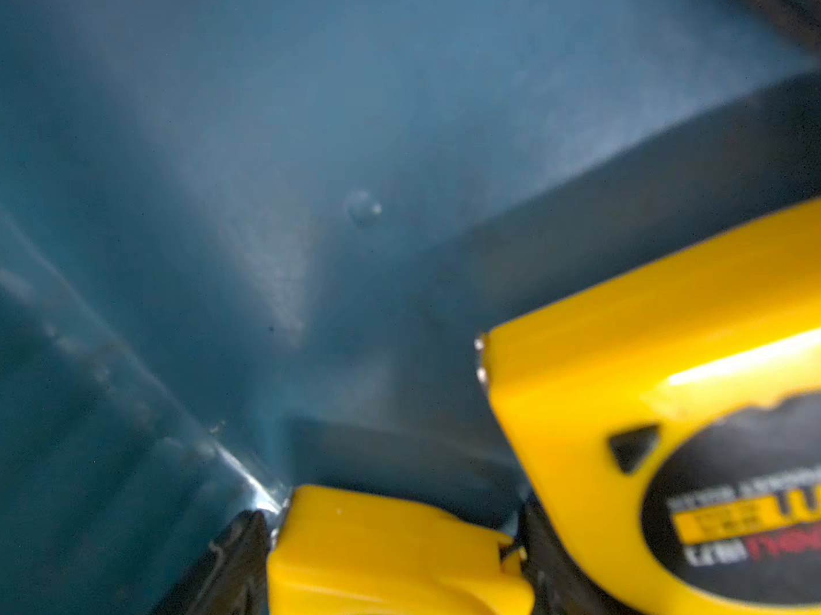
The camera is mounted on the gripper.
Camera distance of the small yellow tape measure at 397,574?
It's about 7.5 centimetres away.
